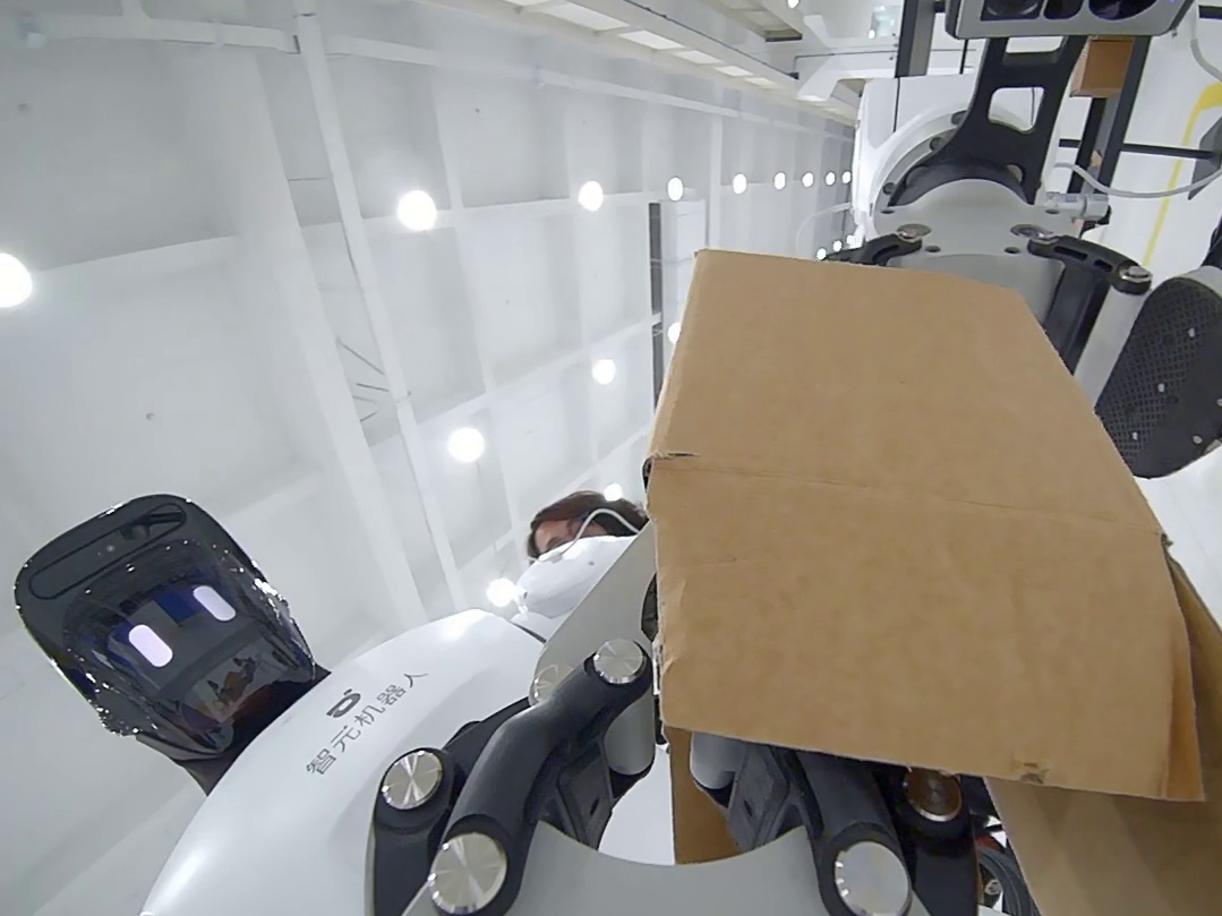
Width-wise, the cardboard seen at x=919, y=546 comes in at 7cm.
